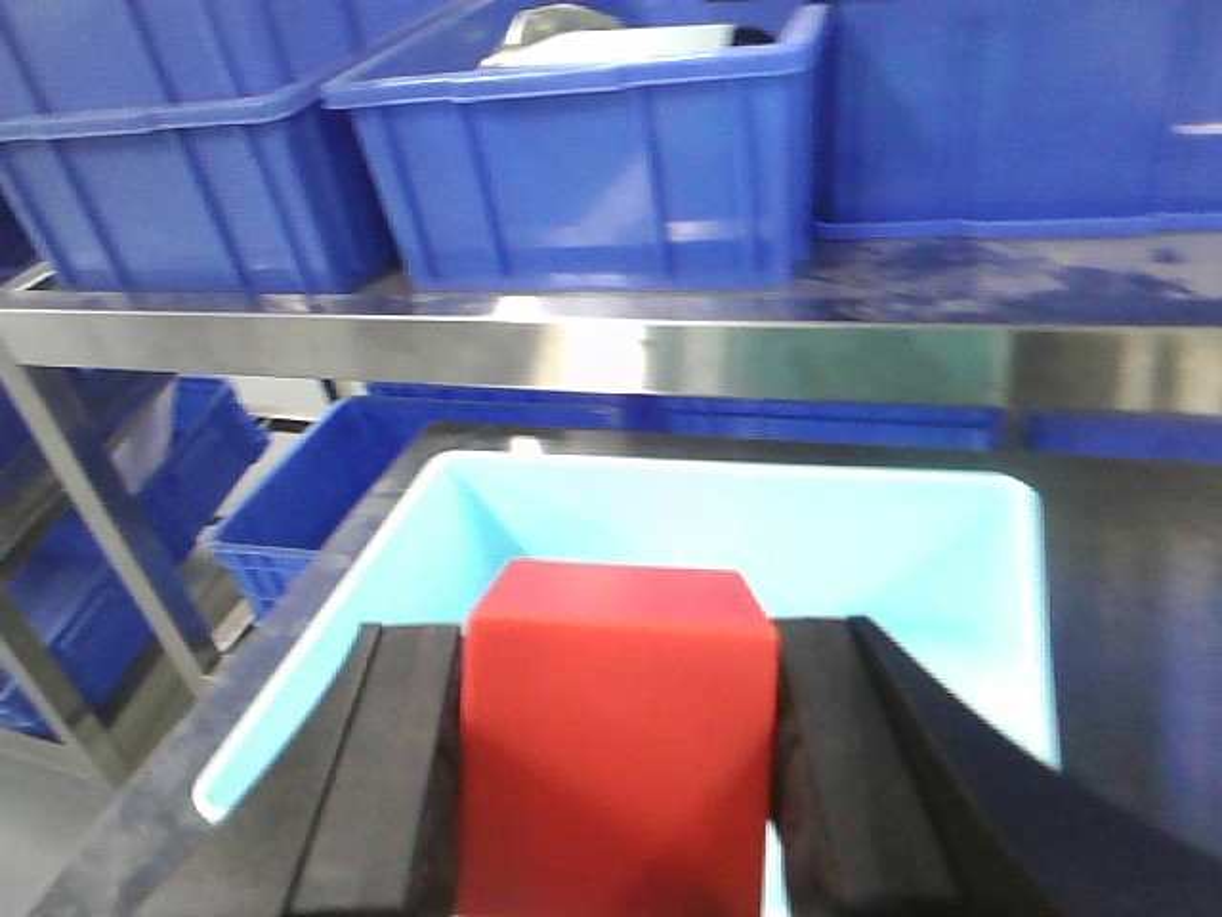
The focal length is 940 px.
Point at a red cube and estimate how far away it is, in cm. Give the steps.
Pixel: (615, 747)
Edges: (461, 736), (772, 749)
Span in the image = √((772 − 461)² + (749 − 736)²) = 311 px
Physical span ≈ 3.4 cm
Distance = focal length × physical span ÷ span in the image = 940 × 3.4 ÷ 311 = 10.3 cm
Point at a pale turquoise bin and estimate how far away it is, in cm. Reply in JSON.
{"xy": [955, 554], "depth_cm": 47.3}
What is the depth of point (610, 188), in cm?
67.2
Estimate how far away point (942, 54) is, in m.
0.654
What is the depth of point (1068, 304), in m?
0.572
